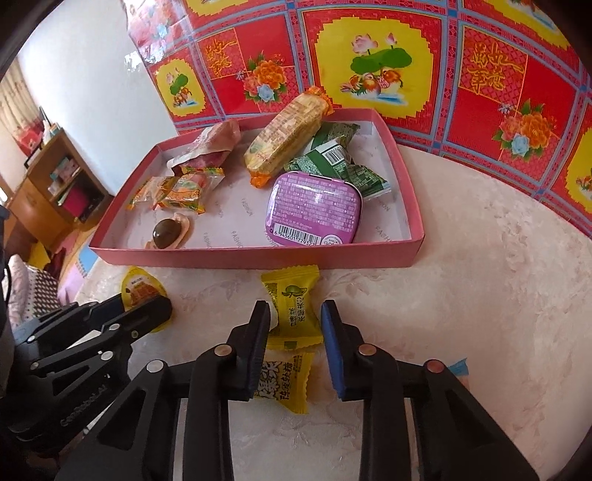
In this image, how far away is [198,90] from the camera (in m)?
0.25

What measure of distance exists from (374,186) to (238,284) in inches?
4.46

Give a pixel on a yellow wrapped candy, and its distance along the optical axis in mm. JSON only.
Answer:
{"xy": [292, 311], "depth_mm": 116}

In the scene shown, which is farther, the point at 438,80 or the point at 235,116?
the point at 235,116

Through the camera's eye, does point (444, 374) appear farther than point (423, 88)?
No

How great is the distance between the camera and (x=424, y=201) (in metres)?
0.16

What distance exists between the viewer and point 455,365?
0.309ft

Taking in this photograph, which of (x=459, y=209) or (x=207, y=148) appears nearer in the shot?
(x=459, y=209)

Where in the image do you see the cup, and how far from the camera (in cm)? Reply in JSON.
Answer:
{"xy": [142, 291], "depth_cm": 13.0}

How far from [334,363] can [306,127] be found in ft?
0.55

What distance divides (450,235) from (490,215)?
0.184 ft

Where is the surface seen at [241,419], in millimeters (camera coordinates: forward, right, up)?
(99, -31, -97)

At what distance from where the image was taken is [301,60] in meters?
0.18

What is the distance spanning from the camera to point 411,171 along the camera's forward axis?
0.18 meters

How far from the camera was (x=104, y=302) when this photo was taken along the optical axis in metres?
0.11

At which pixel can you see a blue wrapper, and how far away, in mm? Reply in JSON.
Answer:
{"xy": [457, 368], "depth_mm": 93}

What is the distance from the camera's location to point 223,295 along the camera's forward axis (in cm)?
14.4

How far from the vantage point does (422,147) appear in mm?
200

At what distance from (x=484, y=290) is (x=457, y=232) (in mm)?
49

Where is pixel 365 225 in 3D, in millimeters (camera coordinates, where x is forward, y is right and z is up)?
(155, 48, 16)
